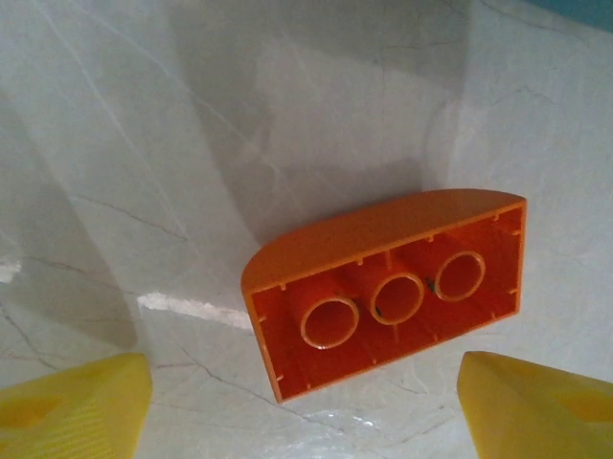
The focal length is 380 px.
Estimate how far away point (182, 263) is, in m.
0.089
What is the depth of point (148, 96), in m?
0.074
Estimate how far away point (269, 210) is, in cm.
9.0
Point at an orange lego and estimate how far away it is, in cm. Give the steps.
Position in the image: (360, 289)
Endpoints: (254, 327), (524, 232)
Size in the image = √((524 - 254)² + (327 - 232)²) = 286 px
True size ≈ 6.2 cm
Depth = focal length × true size / size in the image = 380 × 6.2 / 286 = 8.2 cm
